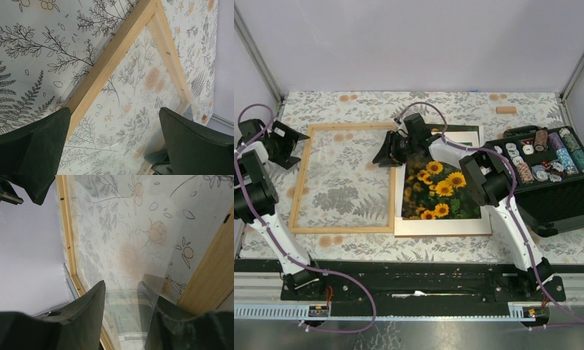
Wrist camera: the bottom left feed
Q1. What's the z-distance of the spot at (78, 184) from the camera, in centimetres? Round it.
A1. The camera is 25 centimetres from the spot at (78, 184).

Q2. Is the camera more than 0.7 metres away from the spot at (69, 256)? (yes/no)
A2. no

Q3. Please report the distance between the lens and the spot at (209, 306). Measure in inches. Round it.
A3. Roughly 3 inches.

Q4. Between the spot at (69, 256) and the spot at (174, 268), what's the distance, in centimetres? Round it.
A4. I'd say 35 centimetres.

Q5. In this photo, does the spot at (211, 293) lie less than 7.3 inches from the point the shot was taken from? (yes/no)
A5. yes

